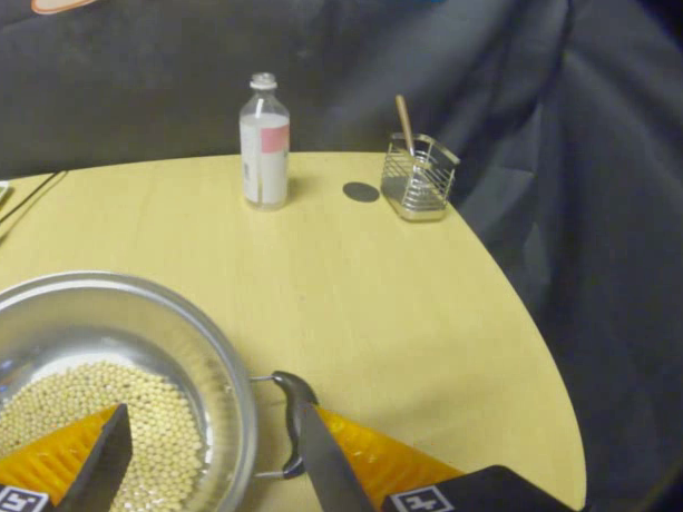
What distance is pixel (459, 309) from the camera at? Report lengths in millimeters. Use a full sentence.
The estimated depth of pixel (459, 309) from the camera is 381 mm.
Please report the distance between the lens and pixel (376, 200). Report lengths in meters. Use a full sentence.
The distance between the lens and pixel (376, 200) is 0.525 m.
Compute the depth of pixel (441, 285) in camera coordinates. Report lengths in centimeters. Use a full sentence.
The camera sees pixel (441, 285) at a depth of 40.5 cm.
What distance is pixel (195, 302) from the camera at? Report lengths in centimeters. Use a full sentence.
Measured from the camera, pixel (195, 302) is 32.9 cm away.
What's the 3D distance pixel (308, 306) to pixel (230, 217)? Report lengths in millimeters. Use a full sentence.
The real-world distance between pixel (308, 306) and pixel (230, 217) is approximately 183 mm.
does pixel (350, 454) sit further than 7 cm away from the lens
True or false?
True.
